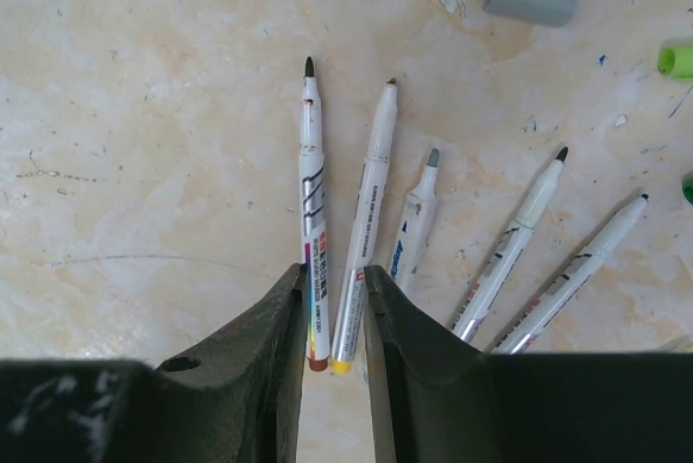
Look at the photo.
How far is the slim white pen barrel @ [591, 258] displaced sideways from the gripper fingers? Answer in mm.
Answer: Just about 106 mm to the right.
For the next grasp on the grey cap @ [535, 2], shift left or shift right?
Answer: Hmm, right.
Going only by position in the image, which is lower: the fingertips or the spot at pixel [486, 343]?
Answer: In the image, the spot at pixel [486, 343] appears lower than the fingertips.
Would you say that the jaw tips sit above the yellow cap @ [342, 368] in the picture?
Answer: Yes.
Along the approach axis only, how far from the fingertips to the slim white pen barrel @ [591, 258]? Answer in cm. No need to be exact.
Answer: 3 cm forward.
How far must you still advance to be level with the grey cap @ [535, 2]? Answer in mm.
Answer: Approximately 78 mm.
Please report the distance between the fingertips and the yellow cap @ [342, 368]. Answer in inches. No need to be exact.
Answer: The yellow cap @ [342, 368] is 3 in away.
